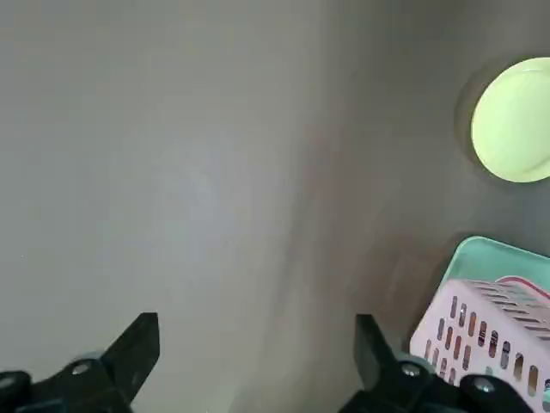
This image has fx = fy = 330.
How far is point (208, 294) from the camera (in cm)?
59.6
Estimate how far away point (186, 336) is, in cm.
61.7
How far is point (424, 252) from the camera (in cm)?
57.8
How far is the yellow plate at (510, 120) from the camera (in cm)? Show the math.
True size: about 17.4 cm
Opposite edges: (510, 67), (510, 181)
Size in pixels = 181 - 67 = 114 px
Distance from the camera = focal length * true size / size in pixels = 330 * 17.4 / 114 = 50.4 cm
